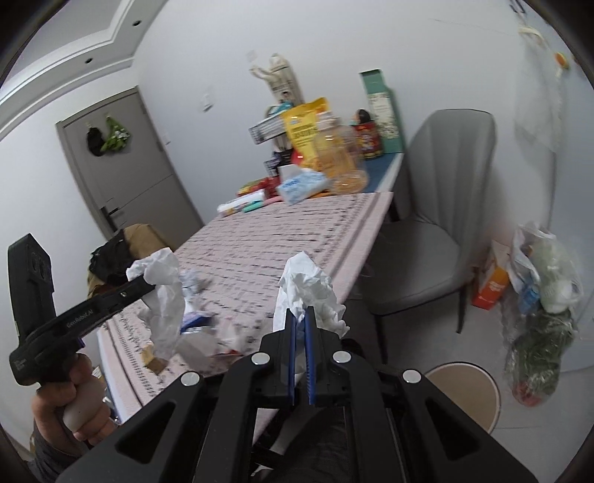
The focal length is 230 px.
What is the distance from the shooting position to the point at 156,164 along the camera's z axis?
5.514ft

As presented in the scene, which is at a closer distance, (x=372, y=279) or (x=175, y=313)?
(x=175, y=313)

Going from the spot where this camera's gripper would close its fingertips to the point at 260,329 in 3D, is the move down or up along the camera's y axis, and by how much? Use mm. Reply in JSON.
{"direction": "down", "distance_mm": 70}

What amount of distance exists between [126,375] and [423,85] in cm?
124.2

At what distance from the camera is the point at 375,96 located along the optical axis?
0.680m

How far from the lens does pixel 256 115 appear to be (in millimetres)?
1097

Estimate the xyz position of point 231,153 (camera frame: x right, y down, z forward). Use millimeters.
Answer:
(-437, -677, 1369)

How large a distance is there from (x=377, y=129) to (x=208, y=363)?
0.906 m

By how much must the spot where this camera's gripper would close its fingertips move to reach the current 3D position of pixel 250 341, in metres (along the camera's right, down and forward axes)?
(-0.066, 0.084, 0.169)

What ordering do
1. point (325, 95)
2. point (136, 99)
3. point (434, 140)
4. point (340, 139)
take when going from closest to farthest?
point (340, 139)
point (434, 140)
point (325, 95)
point (136, 99)

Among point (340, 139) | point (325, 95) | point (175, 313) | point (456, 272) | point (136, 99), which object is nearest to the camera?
point (175, 313)

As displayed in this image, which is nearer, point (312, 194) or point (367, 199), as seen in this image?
point (367, 199)

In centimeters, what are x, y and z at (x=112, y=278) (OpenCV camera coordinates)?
(-80.5, 10.4, 75.1)

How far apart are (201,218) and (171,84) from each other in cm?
132.0

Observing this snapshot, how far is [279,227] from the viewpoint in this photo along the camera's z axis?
22.49 inches

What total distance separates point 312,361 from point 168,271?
0.178m

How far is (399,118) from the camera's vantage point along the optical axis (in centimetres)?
74.8

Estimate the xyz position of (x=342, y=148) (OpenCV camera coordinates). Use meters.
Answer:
(0.117, -0.274, 0.533)

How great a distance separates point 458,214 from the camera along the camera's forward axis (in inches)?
24.46

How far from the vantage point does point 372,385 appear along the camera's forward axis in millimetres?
61

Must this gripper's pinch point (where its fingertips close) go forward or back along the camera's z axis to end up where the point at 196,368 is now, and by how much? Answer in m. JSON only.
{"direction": "forward", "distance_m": 0.147}

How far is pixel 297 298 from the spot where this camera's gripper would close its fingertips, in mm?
14

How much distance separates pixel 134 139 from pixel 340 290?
216.5 cm

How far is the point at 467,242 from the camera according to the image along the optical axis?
20.17 inches

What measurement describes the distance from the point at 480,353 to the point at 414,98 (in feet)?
3.595

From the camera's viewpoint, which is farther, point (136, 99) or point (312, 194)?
point (136, 99)

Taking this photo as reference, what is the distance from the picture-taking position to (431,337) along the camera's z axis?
2.835 feet
